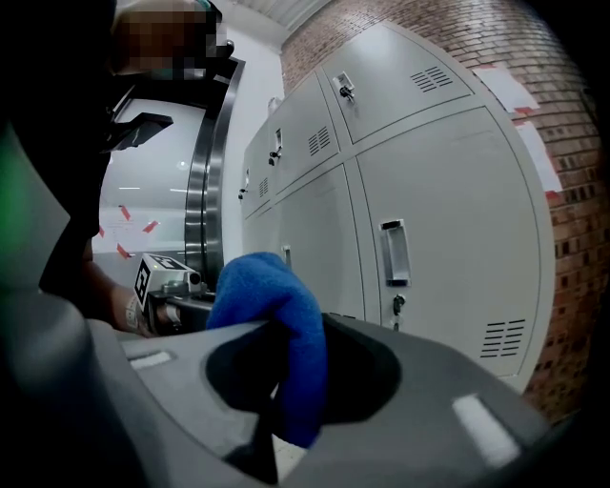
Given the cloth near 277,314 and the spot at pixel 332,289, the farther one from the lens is the spot at pixel 332,289.
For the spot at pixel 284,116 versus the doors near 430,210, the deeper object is the spot at pixel 284,116.
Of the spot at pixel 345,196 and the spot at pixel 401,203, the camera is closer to the spot at pixel 401,203.
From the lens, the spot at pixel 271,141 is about 52 centimetres away.
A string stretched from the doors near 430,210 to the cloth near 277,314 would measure 24 centimetres.
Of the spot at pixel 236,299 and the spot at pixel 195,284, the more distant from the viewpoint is the spot at pixel 195,284.
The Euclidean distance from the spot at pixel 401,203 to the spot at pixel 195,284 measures 35 centimetres.
